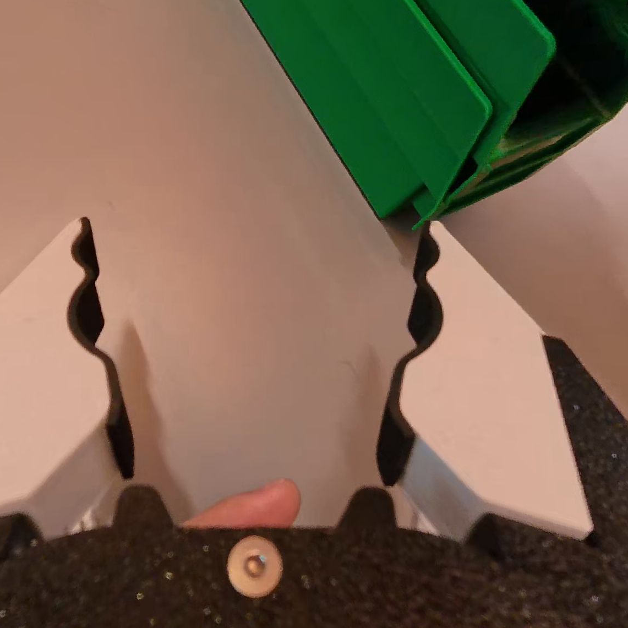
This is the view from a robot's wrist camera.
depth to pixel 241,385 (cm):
20.9
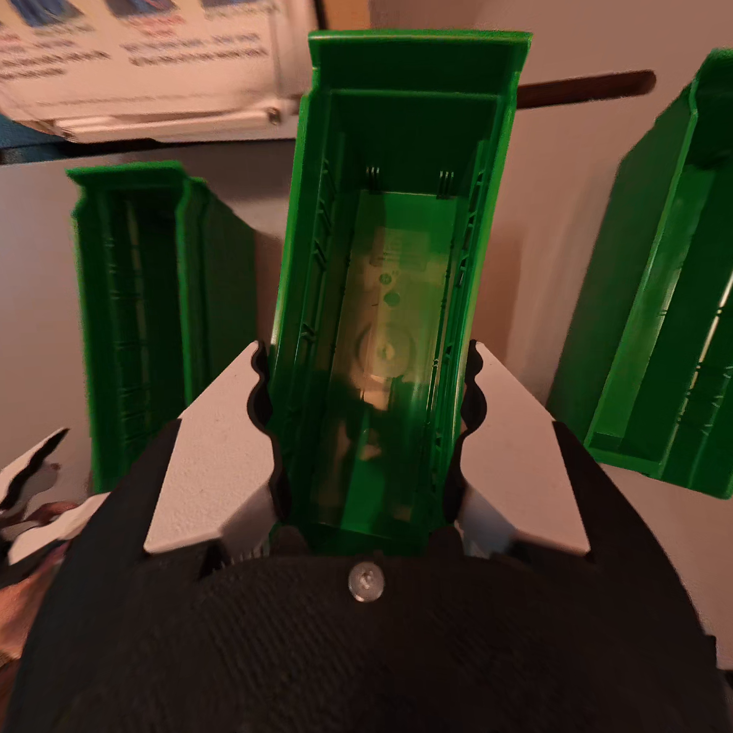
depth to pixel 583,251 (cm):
30.5
